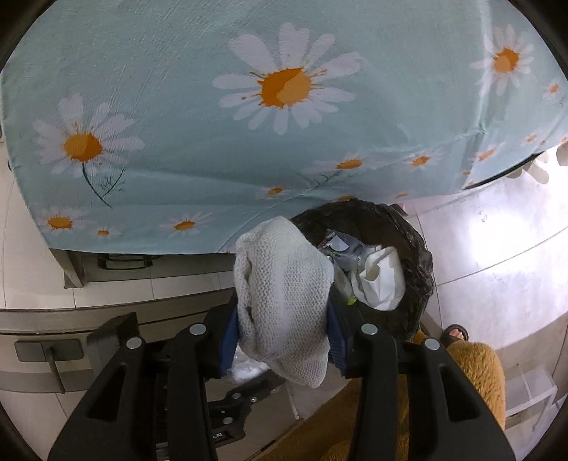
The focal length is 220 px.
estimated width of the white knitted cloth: 4 cm
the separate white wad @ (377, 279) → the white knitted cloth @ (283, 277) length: 24 cm
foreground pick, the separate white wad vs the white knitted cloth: the white knitted cloth
